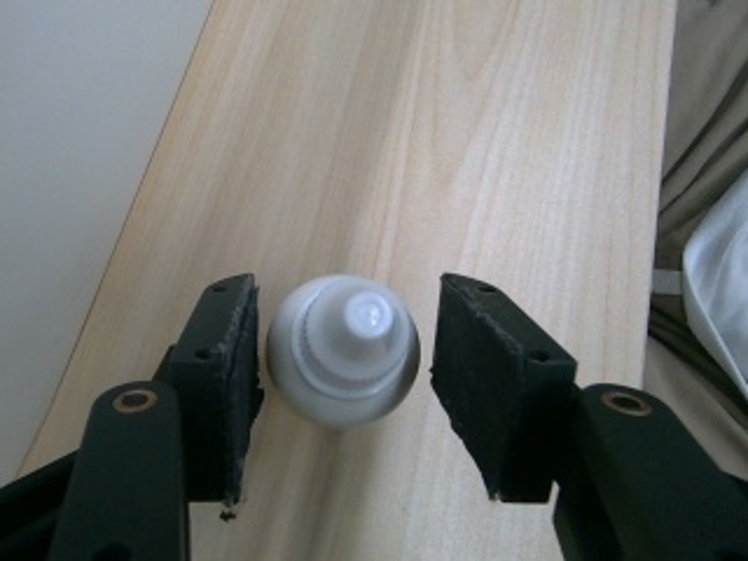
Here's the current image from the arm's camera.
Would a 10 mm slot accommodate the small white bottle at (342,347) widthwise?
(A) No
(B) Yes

A

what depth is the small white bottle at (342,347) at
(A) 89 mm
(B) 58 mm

A

